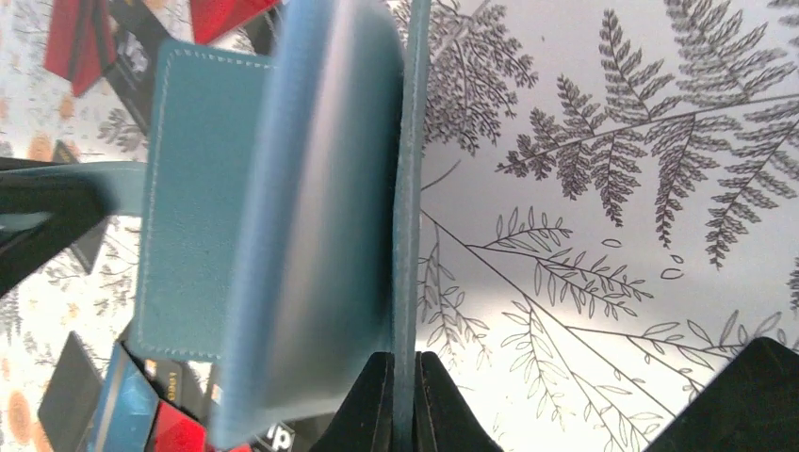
**Question:** If you push the teal cover at (209, 80) toward the centre of the photo, on which side of it are you, left or right?
**Answer:** left

**Question:** Would shifting the gripper to the left, as the camera sees it, shrink its sideways misalignment with the red card at (215, 23)?
**Answer:** yes

